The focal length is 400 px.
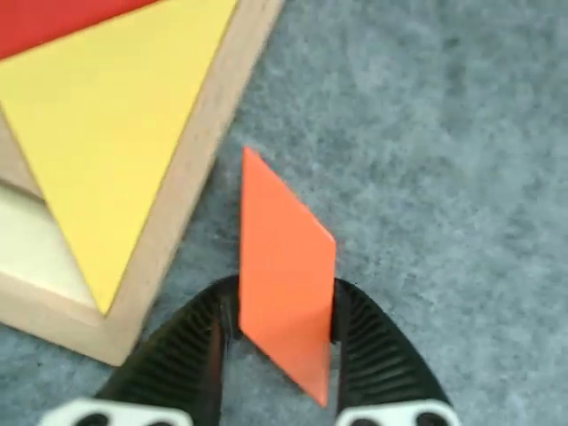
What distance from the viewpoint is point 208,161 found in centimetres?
10.7

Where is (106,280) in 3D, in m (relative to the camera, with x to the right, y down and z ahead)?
(-0.052, 0.018, 0.111)

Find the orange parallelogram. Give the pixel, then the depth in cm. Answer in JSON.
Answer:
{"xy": [284, 240], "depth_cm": 10.6}

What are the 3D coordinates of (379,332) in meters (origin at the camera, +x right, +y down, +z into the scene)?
(0.020, 0.029, 0.097)

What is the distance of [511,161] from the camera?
0.386 feet

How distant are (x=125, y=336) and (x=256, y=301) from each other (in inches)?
1.56

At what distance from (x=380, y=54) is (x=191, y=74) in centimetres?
5.2

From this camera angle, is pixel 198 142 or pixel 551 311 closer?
pixel 198 142

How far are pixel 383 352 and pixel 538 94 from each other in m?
0.085

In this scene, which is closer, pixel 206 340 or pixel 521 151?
pixel 206 340

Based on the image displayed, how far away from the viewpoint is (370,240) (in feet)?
0.394

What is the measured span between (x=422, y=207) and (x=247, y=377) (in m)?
0.075

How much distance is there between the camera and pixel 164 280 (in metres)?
0.120

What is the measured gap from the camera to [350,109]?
0.114 metres

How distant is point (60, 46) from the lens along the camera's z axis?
99 millimetres

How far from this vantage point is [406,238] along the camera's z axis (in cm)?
12.0

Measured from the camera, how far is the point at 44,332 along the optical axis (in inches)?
4.42
